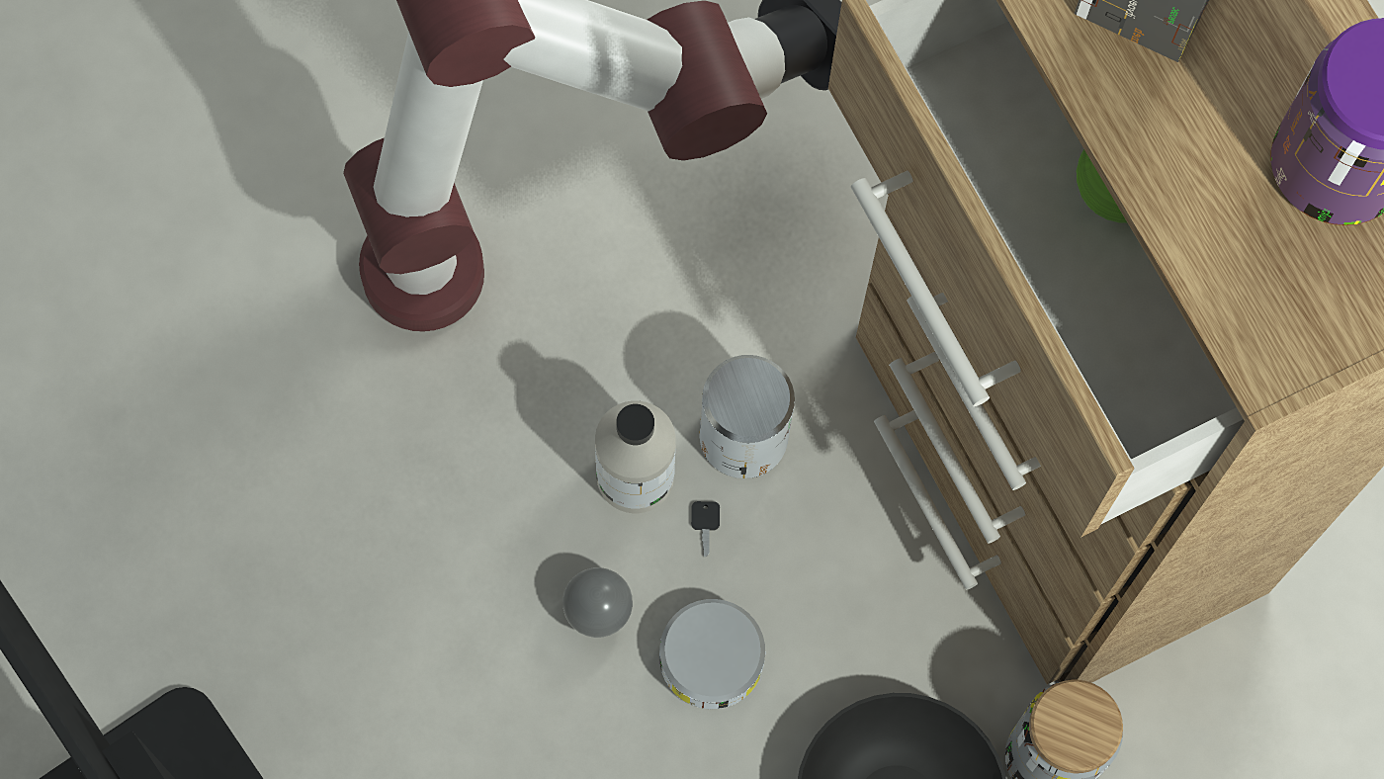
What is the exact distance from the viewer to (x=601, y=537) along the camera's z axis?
228.7 cm

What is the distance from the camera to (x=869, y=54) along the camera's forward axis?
65.09 inches

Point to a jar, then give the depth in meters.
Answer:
[1066, 734], 2.102 meters

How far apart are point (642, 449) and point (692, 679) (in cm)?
19.3

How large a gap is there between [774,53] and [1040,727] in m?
0.55

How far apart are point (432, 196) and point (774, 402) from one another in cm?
32.0

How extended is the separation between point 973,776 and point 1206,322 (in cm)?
72.3

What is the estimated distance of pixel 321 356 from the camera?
2331mm

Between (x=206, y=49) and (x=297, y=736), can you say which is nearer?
(x=297, y=736)

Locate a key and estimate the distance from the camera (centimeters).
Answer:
(705, 520), 228.9 centimeters

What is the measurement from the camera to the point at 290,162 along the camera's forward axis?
7.826 feet

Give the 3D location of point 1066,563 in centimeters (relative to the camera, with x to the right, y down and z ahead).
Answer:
(27.3, 12.7, 202.4)

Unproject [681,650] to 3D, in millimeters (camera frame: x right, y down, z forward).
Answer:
(-8, 210, 2223)

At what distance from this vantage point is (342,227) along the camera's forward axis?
2.37 m

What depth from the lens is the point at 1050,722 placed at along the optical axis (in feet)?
6.91

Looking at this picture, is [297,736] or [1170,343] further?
[297,736]

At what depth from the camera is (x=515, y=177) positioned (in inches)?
93.90

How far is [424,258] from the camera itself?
2202 millimetres

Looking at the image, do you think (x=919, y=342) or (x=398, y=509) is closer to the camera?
(x=919, y=342)
